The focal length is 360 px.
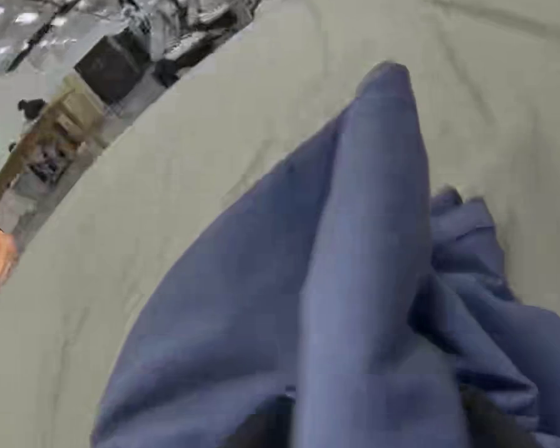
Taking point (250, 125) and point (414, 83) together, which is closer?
point (414, 83)

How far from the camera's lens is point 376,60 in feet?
0.996

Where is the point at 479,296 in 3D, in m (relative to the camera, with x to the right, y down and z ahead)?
(0.056, 0.022, 0.090)

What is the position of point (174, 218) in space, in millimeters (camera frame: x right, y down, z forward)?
(-104, -4, 345)

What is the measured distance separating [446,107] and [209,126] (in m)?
0.334

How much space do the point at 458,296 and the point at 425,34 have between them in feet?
0.955

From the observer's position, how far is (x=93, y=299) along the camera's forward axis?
1.197 ft

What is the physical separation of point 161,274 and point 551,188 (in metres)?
0.282

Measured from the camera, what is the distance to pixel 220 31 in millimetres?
4214

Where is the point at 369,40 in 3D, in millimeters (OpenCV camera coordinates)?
(89, -201, 345)

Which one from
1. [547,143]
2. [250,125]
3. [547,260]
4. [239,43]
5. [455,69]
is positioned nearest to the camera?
[547,260]

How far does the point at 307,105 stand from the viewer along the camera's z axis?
323 mm

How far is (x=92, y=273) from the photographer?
16.34 inches

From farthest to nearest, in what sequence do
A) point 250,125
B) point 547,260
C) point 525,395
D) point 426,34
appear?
point 250,125, point 426,34, point 547,260, point 525,395

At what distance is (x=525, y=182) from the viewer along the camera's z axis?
0.139 m

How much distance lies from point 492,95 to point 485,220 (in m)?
0.106

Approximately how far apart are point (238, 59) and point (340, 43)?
32.0cm

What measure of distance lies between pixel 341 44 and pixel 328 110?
0.148m

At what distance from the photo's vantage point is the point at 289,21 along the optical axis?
0.640 m

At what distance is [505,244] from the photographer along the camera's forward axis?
0.130 metres

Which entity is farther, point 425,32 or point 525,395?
point 425,32

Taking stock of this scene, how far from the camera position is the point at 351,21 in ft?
1.393
